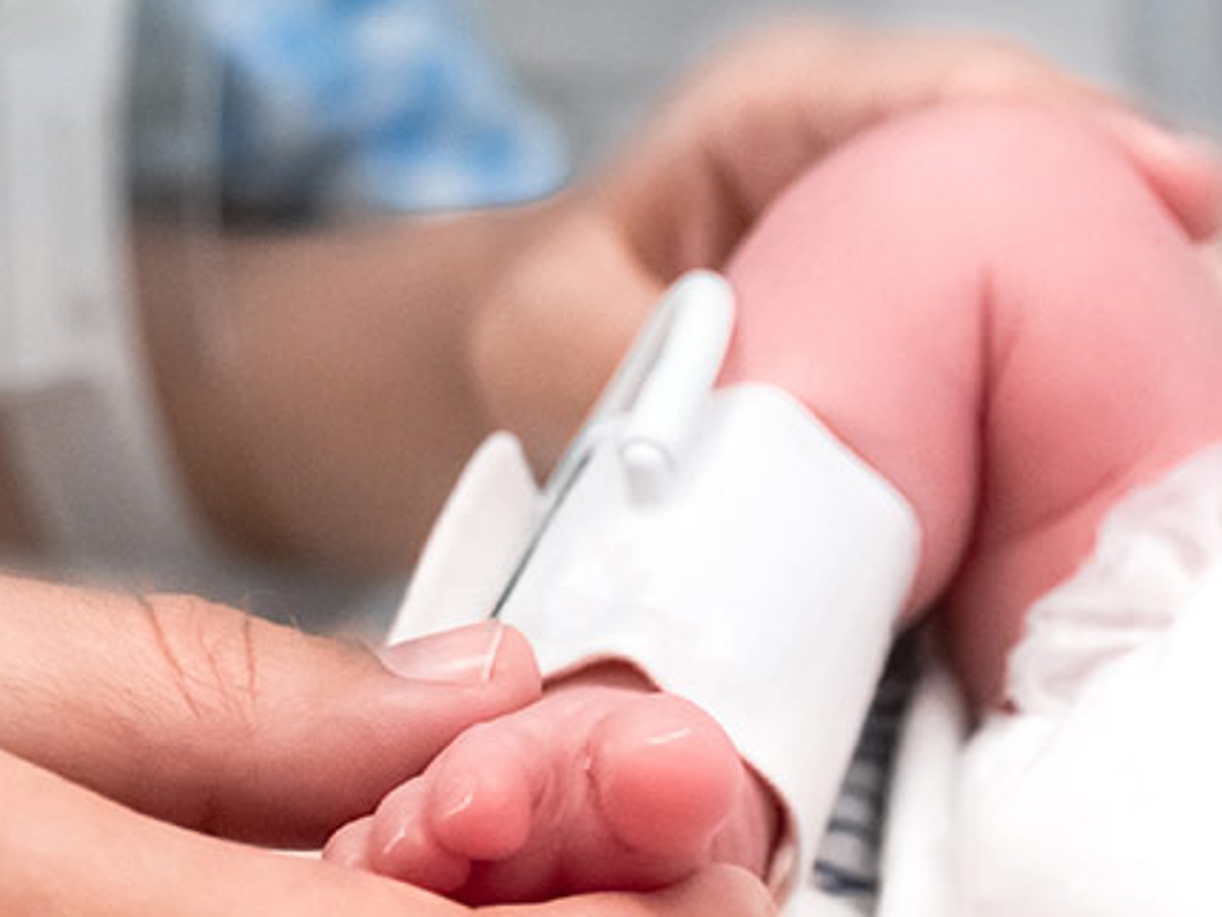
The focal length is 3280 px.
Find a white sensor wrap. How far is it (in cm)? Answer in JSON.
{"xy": [693, 551], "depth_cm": 32.8}
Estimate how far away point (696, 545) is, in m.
0.33
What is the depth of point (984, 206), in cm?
37.2
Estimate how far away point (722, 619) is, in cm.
32.4
